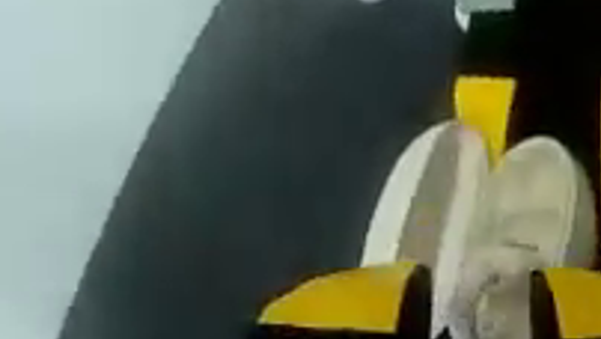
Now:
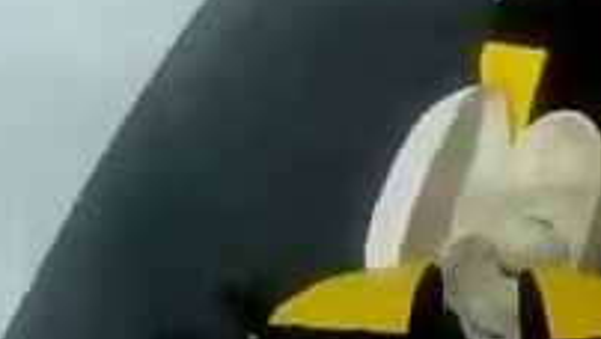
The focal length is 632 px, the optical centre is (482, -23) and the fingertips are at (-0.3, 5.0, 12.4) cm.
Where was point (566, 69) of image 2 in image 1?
[535, 97]
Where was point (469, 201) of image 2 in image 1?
[453, 230]
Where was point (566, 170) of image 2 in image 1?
[542, 195]
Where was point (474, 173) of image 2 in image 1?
[455, 204]
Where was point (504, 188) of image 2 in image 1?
[484, 216]
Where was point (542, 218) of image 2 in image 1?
[523, 242]
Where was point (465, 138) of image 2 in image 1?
[444, 171]
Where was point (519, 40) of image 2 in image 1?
[489, 71]
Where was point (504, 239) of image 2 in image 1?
[490, 260]
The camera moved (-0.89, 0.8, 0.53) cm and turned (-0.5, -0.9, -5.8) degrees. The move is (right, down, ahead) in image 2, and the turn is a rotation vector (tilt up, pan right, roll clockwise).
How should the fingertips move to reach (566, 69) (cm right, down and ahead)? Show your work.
In image 1: (535, 97)
Lens distortion: small
Without the rotation = (535, 97) rotated by (0.5, 0.9, 5.8) degrees = (533, 97)
Disparity in x = 533 − 566 = -33 px
Pixels from centre = 533 − 482 = 51 px
Depth = (focal length × move right − pixels from centre × move ahead) ÷ disparity = (632 × (-0.89) − 51 × 0.53) ÷ (-33) = (-562.48 − 27.03) ÷ (-33) = -589.51 ÷ (-33) = 17.9 cm
Right of the camera = (x − centre x) × depth ÷ focal length = (566 − 482) × 17.9 ÷ 632 = 2.4 cm
Down from the camera = (y − centre y) × depth ÷ focal length = (69 − (-23)) × 17.9 ÷ 632 = 2.6 cm
Offset = (right, down, depth) − fingertips = (2.4, 2.6, 17.9) − (-0.3, 5.0, 12.4) = (2.7, -2.4, 5.5) cm
Would closing now pinch that exact spot? no
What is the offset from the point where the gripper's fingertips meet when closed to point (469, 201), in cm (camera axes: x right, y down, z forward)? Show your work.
In image 1: (453, 230)
Lens distortion: too large to triangulate
Estimated depth ≈ 14.9 cm
Right of the camera ≈ -0.3 cm
Down from the camera ≈ 5.5 cm
Offset = (right, down, depth) − fingertips = (-0.3, 5.5, 14.9) − (-0.3, 5.0, 12.4) = (0.0, 0.5, 2.5) cm
Would closing now pinch that exact spot? no
